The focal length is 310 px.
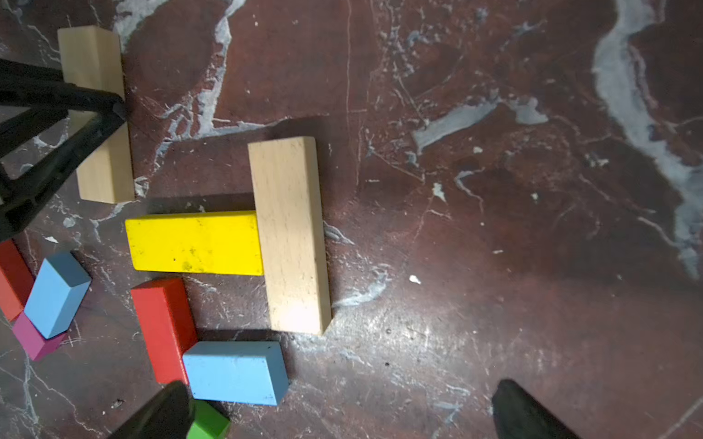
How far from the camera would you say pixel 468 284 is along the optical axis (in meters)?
0.142

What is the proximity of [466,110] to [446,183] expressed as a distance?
28mm

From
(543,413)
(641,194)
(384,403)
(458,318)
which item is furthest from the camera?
(384,403)

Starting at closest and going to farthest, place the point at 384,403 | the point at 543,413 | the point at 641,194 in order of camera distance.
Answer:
1. the point at 543,413
2. the point at 641,194
3. the point at 384,403

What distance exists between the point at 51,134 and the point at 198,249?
14.4 cm

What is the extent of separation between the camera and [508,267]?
5.34 inches

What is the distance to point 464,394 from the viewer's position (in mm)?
152

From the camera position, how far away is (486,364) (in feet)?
0.480

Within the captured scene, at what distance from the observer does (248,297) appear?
18.0 cm

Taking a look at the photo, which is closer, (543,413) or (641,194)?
(543,413)

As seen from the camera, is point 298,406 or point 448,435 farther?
point 298,406

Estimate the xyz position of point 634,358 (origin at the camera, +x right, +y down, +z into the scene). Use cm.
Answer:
(11.3, 5.2, 12.9)

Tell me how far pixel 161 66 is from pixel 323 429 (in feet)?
0.704

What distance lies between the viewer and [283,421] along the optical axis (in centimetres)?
19.0

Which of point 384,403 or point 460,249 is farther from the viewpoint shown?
point 384,403

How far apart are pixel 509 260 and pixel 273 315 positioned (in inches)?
4.51

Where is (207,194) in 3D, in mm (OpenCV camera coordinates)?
(-83, -14, 174)

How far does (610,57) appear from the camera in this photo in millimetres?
113

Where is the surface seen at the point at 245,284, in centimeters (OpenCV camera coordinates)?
(-6.3, 3.6, 17.9)

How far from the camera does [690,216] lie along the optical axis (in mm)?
115

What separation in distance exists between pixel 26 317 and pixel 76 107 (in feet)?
0.608

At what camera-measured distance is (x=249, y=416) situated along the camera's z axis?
0.648ft

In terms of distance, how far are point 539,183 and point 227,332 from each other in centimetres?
18.3
